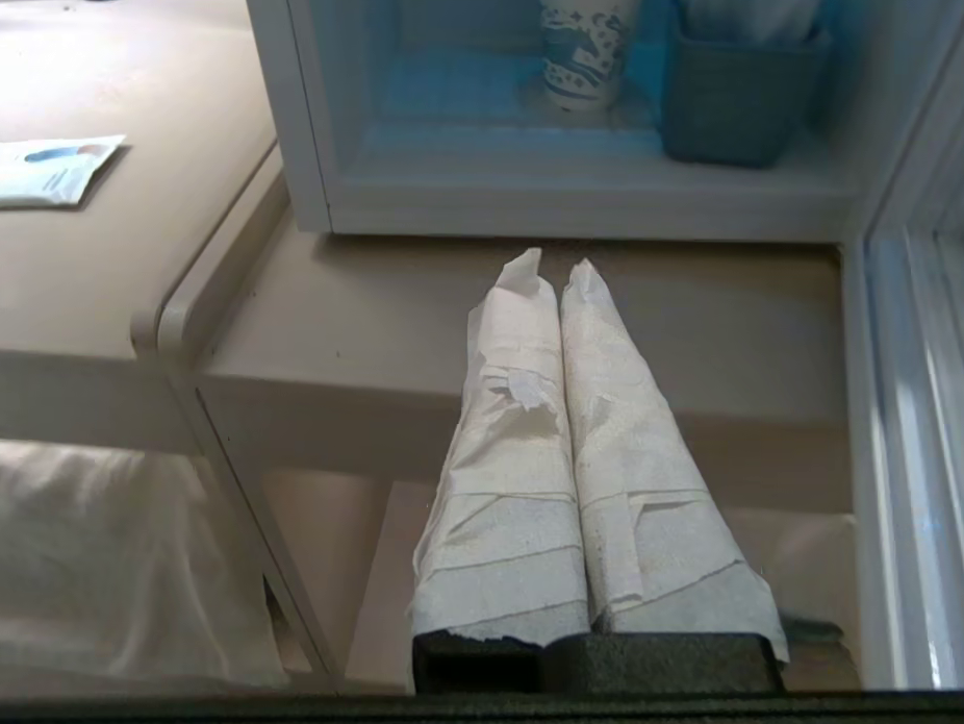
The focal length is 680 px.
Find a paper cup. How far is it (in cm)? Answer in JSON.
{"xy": [599, 55], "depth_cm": 44.6}
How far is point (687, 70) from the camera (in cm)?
38.4
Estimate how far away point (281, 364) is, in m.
0.38
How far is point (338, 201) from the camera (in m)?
0.43
